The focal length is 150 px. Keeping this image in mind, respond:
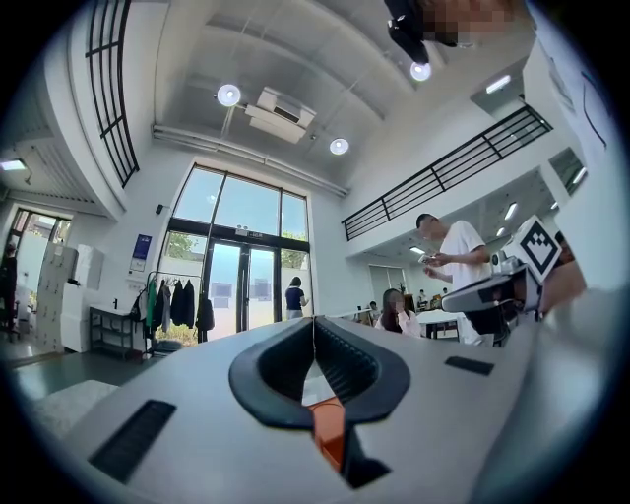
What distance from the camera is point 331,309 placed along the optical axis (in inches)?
139.03

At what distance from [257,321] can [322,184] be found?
4143 millimetres

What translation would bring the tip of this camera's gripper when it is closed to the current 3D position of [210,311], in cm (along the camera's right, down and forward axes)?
(-167.7, 100.3, 193.7)

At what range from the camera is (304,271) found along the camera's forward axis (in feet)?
12.394

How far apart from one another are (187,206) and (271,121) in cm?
267.0

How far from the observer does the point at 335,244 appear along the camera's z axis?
4303 millimetres

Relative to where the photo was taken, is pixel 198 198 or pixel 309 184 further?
pixel 309 184

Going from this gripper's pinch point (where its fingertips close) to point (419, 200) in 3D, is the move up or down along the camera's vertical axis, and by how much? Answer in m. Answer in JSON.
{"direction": "up", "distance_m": 1.124}

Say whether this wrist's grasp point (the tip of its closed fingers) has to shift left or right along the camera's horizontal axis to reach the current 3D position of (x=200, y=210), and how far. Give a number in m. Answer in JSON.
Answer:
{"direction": "left", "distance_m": 2.421}

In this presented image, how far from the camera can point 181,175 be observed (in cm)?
239.1

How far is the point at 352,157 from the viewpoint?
452.0 cm

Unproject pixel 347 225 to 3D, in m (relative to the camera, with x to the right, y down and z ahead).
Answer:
(1.143, -0.684, 4.614)

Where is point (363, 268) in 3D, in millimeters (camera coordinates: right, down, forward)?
(1693, 685, 4684)

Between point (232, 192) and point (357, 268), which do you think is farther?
point (357, 268)

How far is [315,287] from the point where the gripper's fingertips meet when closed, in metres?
3.593

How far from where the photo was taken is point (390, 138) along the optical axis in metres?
3.353

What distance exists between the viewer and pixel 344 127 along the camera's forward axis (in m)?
3.645

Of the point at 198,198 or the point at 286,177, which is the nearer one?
the point at 198,198

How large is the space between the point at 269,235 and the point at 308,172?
7.149 feet

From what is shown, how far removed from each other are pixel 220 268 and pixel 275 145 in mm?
3806

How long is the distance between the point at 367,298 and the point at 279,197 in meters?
4.076

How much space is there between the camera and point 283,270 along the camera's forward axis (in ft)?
11.322

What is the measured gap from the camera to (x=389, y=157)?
3.435 meters

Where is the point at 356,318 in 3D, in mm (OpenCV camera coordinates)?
(1131, 1799, 3453)

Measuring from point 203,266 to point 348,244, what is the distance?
3.727m
